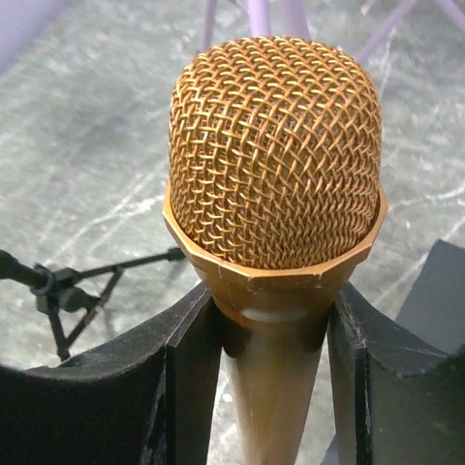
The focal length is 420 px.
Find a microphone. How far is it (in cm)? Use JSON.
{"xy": [276, 199], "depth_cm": 7.7}
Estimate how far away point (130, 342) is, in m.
0.085
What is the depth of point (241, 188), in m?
0.077
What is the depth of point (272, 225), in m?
0.079
